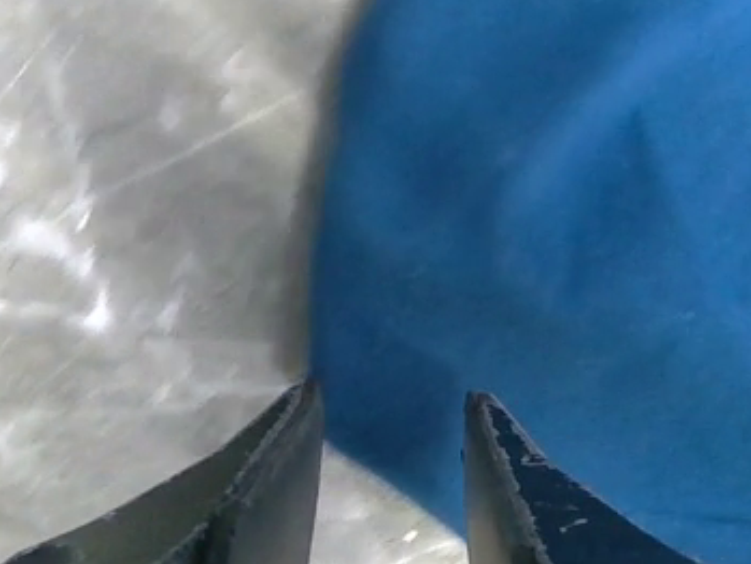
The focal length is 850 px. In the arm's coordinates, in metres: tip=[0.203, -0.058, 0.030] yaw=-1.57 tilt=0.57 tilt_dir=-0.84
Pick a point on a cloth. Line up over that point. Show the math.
Cloth: pixel (721, 171)
Where the gripper would land: (354, 353)
Gap right in the picture ≈ 0.083 m
Gap up in the picture ≈ 0.027 m
Picture right, in the arm's axes = (cos(yaw), sin(yaw)) = (cos(-1.57), sin(-1.57)) = (0.001, -1.000)
Picture up, in the arm's axes = (-sin(yaw), cos(yaw)) = (1.000, 0.001)
Move = gap right × picture right + gap up × picture up = 0.083 × (0.001, -1.000) + 0.027 × (1.000, 0.001) = (0.027, -0.083) m
Goal = tip + move = (0.203, -0.058) + (0.027, -0.083) = (0.230, -0.141) m
Distance to move = √(0.027² + (-0.083)²) = 0.087 m
Lined up before moving (within 0.02 m)? 0.087 ≥ 0.02, so no
